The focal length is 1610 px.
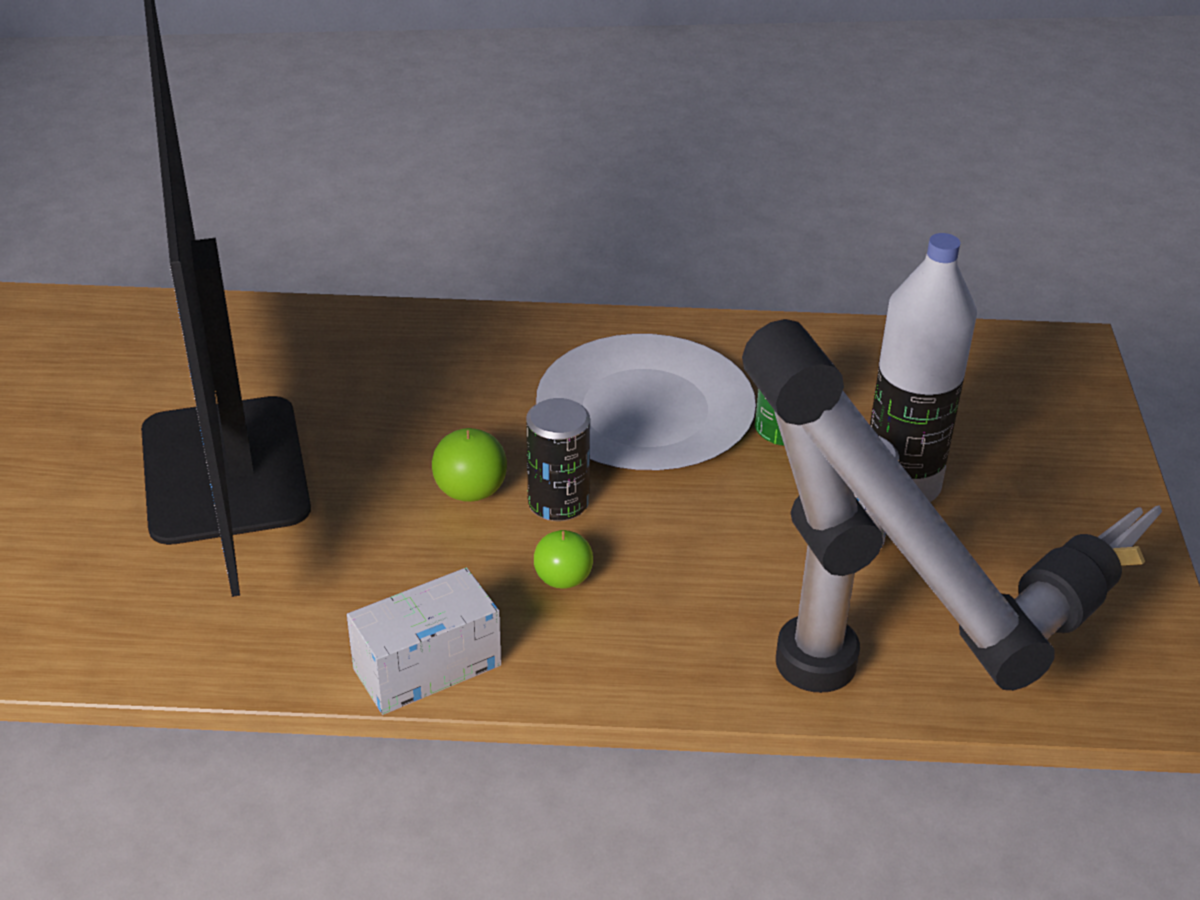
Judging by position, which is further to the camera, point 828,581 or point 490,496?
point 490,496

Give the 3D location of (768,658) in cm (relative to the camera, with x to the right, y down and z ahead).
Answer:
(16.4, 20.4, 157.5)

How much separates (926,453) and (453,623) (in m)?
0.544

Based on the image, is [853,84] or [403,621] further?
[853,84]

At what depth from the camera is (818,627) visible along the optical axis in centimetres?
150.5

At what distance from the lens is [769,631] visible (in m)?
1.603

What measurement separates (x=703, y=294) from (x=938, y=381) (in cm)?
173.7

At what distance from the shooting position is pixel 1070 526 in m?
1.728

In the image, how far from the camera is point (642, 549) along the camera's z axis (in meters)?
1.690

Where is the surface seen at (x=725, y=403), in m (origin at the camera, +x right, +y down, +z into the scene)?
(0.145, -0.054, 1.864)

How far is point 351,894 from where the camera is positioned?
222.7 cm

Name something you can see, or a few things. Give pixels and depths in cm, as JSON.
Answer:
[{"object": "box", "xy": [424, 640], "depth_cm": 148.2}, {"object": "monitor", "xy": [175, 433], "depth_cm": 180.7}]

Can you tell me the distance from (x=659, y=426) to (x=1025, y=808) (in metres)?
0.936

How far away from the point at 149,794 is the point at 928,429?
1.313 metres

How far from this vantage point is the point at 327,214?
3566 mm

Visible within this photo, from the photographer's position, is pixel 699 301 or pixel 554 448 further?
pixel 699 301

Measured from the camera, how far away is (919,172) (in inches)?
147.47

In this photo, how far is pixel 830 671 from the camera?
59.85 inches
